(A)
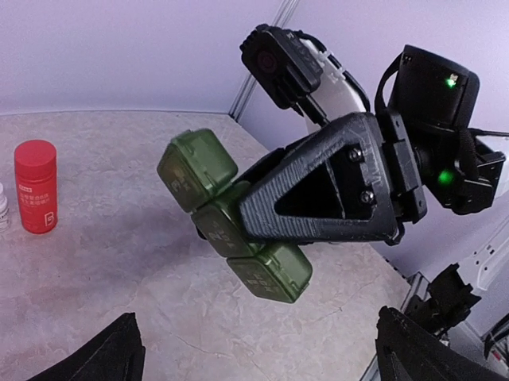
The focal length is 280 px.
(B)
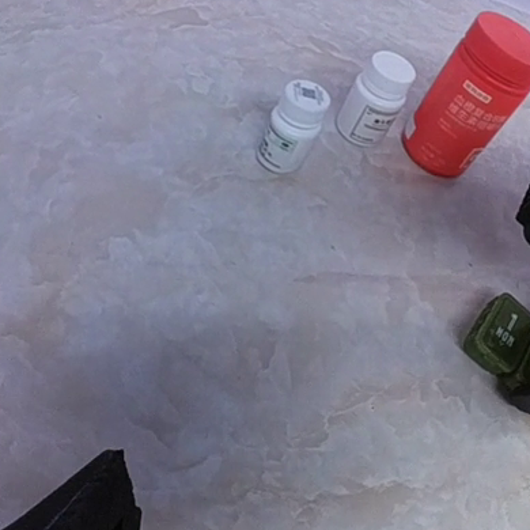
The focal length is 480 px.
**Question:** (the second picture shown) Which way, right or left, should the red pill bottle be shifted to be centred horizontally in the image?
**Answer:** left

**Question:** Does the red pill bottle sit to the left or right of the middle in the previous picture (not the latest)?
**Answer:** left

